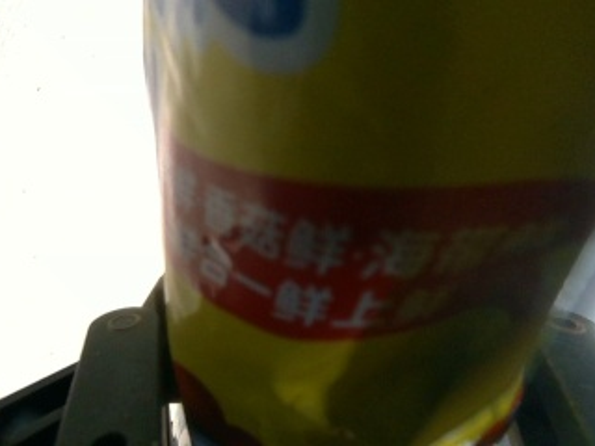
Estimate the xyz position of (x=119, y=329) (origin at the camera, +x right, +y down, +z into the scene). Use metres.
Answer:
(-0.033, 0.020, 0.073)

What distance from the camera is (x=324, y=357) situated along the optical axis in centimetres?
5.7

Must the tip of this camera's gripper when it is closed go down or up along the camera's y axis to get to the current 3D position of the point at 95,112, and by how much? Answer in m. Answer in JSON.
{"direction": "up", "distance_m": 0.070}

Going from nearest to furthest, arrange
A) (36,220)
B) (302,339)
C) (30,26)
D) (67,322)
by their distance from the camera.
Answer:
1. (302,339)
2. (30,26)
3. (36,220)
4. (67,322)

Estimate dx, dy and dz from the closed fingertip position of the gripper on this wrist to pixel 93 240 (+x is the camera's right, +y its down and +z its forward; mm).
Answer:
(-144, 6, 159)

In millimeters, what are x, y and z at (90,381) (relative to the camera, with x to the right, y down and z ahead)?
(-32, 25, 61)

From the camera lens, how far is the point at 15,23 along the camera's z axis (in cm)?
17.2

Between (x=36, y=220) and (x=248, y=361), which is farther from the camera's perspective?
(x=36, y=220)

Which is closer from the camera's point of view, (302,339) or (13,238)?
(302,339)

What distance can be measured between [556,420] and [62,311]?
11.64 inches

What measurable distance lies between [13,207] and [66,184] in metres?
0.031

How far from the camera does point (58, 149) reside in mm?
216

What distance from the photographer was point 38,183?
8.40 inches

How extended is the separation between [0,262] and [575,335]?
25.6 centimetres

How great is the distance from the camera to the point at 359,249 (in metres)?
0.051

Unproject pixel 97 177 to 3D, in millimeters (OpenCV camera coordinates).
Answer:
(-126, -29, 249)

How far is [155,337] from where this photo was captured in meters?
0.072

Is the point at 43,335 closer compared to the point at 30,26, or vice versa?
the point at 30,26

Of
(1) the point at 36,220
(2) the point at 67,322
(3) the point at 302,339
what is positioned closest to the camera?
(3) the point at 302,339

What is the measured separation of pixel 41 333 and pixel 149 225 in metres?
0.105

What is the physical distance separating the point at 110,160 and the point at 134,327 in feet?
0.681

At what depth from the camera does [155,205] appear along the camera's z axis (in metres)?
0.312

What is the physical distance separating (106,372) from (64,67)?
19.2 cm

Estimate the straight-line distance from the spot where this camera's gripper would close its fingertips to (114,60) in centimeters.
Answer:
18.4

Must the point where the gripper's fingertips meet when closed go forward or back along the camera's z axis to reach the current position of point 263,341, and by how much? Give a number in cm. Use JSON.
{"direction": "back", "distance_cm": 5.4}

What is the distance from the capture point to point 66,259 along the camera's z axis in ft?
0.839

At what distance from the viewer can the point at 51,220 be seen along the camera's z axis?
232 millimetres
